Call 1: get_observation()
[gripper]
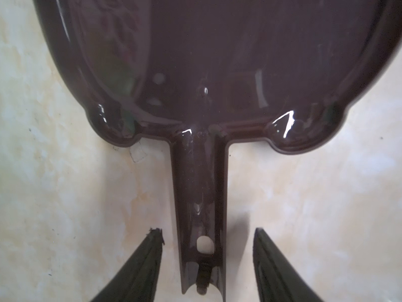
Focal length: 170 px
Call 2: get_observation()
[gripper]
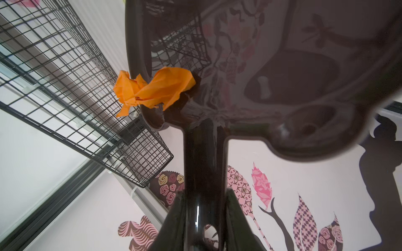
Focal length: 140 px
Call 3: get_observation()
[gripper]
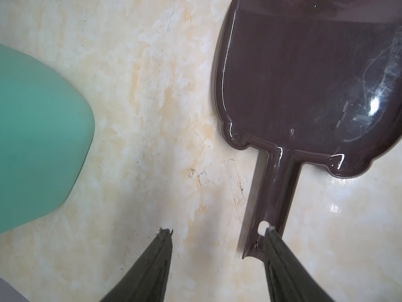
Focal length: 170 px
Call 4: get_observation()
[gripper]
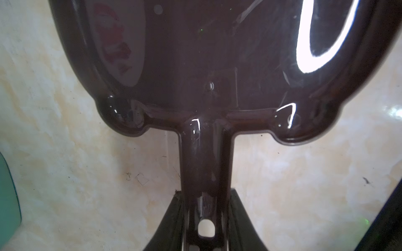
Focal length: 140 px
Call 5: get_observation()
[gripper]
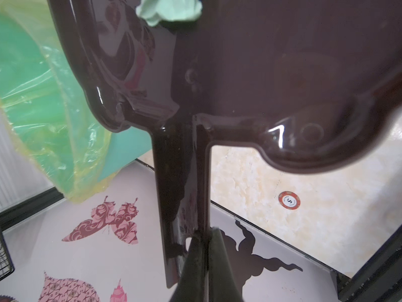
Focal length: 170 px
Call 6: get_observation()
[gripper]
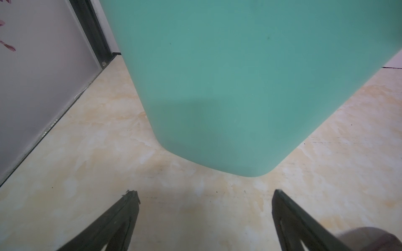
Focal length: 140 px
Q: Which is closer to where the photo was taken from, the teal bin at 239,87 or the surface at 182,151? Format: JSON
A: {"estimate": "teal bin at 239,87"}
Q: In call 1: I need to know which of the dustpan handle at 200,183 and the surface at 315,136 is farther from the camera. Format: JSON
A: {"estimate": "dustpan handle at 200,183"}
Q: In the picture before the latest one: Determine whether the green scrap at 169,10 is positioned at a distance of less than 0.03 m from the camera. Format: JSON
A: {"estimate": false}
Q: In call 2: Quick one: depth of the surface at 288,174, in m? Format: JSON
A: {"estimate_m": 0.306}
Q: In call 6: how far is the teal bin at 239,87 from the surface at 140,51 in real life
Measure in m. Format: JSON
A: {"estimate_m": 0.066}
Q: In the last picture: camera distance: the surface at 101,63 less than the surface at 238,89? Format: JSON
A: {"estimate": false}
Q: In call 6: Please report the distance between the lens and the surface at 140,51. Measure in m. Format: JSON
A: {"estimate_m": 0.090}
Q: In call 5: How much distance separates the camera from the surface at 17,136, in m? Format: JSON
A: {"estimate_m": 0.283}
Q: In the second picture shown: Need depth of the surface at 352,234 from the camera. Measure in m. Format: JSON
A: {"estimate_m": 0.241}
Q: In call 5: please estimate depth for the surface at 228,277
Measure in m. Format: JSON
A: {"estimate_m": 0.062}
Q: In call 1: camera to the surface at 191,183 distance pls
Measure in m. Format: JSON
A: {"estimate_m": 0.103}
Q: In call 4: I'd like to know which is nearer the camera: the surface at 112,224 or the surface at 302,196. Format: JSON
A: {"estimate": "surface at 302,196"}
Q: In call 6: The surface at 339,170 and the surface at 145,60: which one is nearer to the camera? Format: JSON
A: {"estimate": "surface at 145,60"}
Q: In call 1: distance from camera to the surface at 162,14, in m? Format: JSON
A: {"estimate_m": 0.083}
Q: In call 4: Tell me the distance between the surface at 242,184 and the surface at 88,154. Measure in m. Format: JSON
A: {"estimate_m": 0.158}
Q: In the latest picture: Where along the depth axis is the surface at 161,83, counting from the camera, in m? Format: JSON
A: {"estimate_m": 0.102}
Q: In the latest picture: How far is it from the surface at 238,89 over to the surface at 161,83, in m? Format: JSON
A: {"estimate_m": 0.055}
